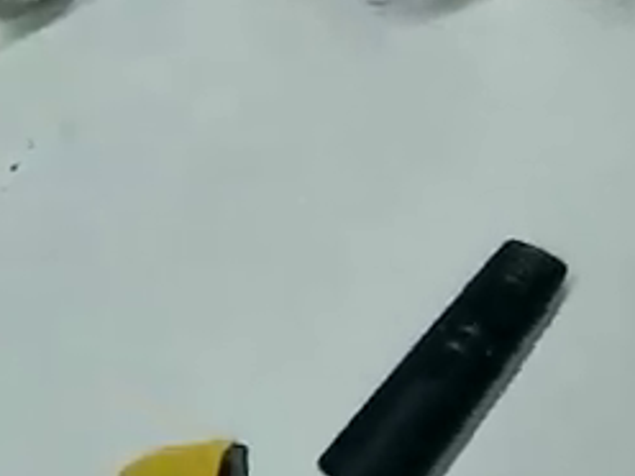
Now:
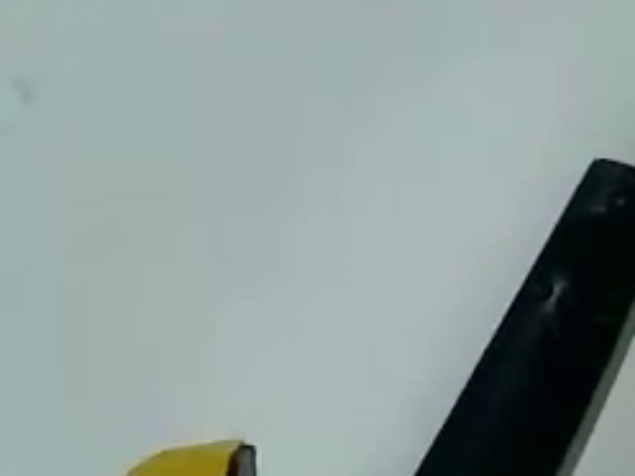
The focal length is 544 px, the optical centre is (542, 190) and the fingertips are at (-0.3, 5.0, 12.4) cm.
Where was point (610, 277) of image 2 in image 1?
[504, 326]
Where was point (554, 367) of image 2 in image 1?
[452, 383]
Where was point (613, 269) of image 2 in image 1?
[507, 321]
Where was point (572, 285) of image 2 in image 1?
[472, 328]
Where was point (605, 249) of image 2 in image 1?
[503, 306]
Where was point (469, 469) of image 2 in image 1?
[380, 446]
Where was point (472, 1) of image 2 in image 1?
[442, 110]
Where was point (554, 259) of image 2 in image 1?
[462, 309]
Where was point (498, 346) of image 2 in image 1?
[408, 365]
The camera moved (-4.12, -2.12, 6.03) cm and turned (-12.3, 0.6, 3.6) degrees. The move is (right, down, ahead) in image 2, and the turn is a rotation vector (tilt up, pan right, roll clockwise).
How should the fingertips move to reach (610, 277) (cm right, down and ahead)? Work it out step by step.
Same point in image 1: (504, 326)
Lens distortion: small
With the camera's turn undone = (504, 326) rotated by (12.3, -0.6, -3.6) degrees = (504, 209)
Disparity in x = 504 − 610 = -106 px
Pixels from centre = 504 − 542 = -38 px
Depth = (focal length × move right − pixels from centre × move ahead) / disparity = (544 × (-4.12) − (-38) × 6.03) / (-106) = (-2241.28 − (-229.14)) / (-106) = -2012.14 / (-106) = 19.0 cm
Right of the camera = (x − centre x) × depth / focal length = (610 − 542) × 19.0 / 544 = 2.4 cm
Down from the camera = (y − centre y) × depth / focal length = (277 − 190) × 19.0 / 544 = 3.0 cm
Offset = (right, down, depth) − fingertips = (2.4, 3.0, 19.0) − (-0.3, 5.0, 12.4) = (2.7, -2.0, 6.6) cm
Is that point where the fingertips would close? no
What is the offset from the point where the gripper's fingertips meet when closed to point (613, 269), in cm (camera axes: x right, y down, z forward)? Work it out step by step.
Same point in image 1: (507, 321)
Lens distortion: small
With the camera's turn undone = (507, 321) rotated by (12.3, -0.6, -3.6) degrees = (507, 204)
Disparity in x = 507 − 613 = -106 px
Pixels from centre = 507 − 542 = -35 px
Depth = (focal length × move right − pixels from centre × move ahead) / disparity = (544 × (-4.12) − (-35) × 6.03) / (-106) = (-2241.28 − (-211.05)) / (-106) = -2030.23 / (-106) = 19.2 cm
Right of the camera = (x − centre x) × depth / focal length = (613 − 542) × 19.2 / 544 = 2.5 cm
Down from the camera = (y − centre y) × depth / focal length = (269 − 190) × 19.2 / 544 = 2.8 cm
Offset = (right, down, depth) − fingertips = (2.5, 2.8, 19.2) − (-0.3, 5.0, 12.4) = (2.8, -2.2, 6.8) cm
Is that point where the fingertips would close? no
